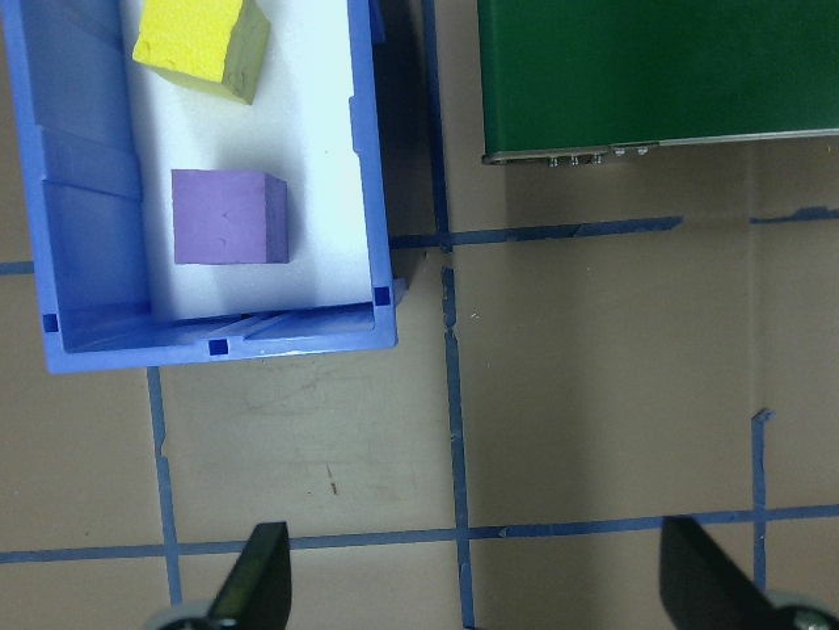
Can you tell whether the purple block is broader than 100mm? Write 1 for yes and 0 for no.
0
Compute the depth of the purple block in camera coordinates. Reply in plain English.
By my estimate, the purple block is 380mm from the camera.
